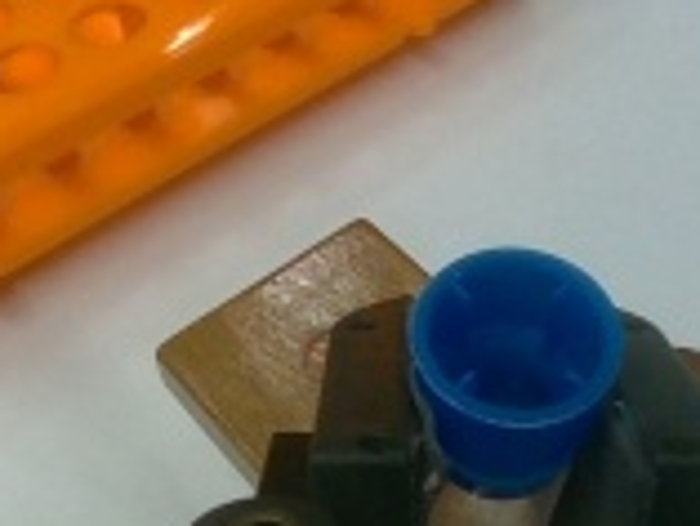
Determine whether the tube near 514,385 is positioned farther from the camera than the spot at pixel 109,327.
no
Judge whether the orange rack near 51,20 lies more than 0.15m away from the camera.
yes
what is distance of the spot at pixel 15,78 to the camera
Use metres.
0.224m
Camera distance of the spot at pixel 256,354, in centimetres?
12.4cm
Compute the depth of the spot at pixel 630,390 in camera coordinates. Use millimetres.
80mm
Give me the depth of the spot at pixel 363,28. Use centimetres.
26.0cm
